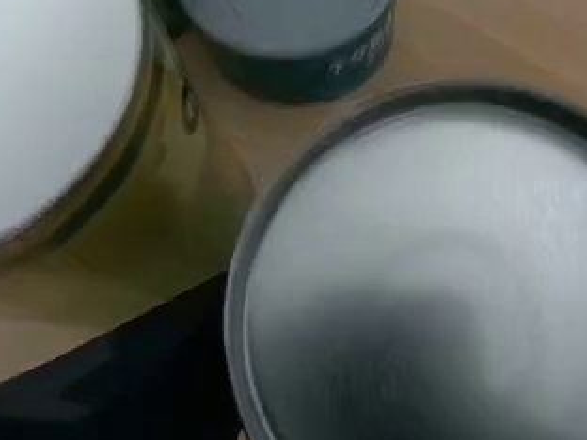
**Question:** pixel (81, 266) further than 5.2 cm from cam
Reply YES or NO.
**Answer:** YES

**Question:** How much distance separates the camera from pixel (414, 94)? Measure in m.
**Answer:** 0.087 m

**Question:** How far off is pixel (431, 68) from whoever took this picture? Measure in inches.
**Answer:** 7.7 in

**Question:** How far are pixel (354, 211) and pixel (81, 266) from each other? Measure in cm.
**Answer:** 5.0 cm

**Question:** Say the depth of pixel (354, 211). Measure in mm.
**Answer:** 85 mm

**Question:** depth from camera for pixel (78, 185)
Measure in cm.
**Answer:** 9.2 cm

